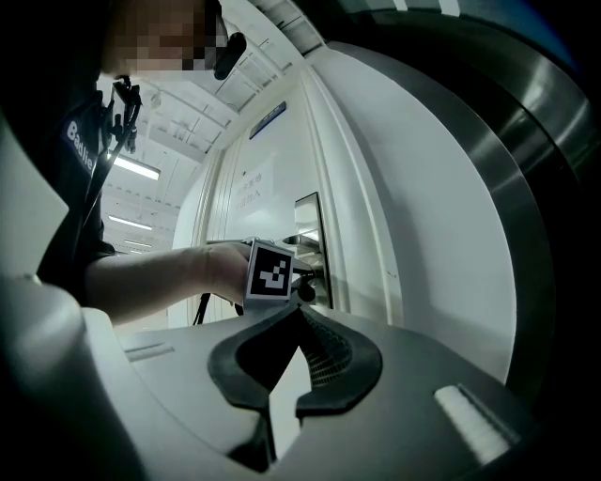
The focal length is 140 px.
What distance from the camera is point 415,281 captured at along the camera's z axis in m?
0.17

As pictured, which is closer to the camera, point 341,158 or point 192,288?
point 192,288

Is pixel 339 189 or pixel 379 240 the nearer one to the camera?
pixel 379 240

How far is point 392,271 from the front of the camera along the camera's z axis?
0.17m

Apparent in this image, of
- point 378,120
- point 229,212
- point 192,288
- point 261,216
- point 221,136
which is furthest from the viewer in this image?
point 221,136

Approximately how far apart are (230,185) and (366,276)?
2.620ft

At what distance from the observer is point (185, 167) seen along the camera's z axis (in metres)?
1.62

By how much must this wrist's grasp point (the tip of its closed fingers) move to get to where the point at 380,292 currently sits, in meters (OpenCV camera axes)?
(0.122, 0.027, 0.068)

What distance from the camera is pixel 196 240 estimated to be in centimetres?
77.1

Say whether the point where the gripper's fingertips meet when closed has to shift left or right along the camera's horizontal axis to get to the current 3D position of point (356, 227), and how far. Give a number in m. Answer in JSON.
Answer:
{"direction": "right", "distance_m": 0.102}

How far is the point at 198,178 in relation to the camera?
1.27 m

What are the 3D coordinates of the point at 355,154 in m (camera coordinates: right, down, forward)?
(0.109, -0.155, 0.242)

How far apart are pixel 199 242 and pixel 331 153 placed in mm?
849

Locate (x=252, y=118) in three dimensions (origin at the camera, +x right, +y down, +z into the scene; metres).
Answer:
(-0.344, -0.860, 0.849)

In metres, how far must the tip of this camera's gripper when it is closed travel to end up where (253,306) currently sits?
0.04

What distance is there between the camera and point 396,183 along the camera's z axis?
20.8 cm

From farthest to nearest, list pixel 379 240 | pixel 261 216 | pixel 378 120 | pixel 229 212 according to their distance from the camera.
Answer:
pixel 229 212 → pixel 261 216 → pixel 378 120 → pixel 379 240

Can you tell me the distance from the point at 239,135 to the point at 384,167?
112.8 cm

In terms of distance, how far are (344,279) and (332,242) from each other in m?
0.07

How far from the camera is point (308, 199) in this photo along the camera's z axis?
1.168 ft

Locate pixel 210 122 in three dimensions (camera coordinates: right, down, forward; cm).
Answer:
(-99.8, -127.8, 120.4)

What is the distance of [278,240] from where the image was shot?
0.40 metres

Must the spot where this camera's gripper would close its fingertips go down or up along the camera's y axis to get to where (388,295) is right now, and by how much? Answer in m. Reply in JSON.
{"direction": "down", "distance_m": 0.029}

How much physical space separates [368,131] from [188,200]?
5.598 feet

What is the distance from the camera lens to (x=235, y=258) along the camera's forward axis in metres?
0.15

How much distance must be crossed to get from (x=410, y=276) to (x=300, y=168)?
1.274 feet

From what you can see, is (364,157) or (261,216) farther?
(261,216)
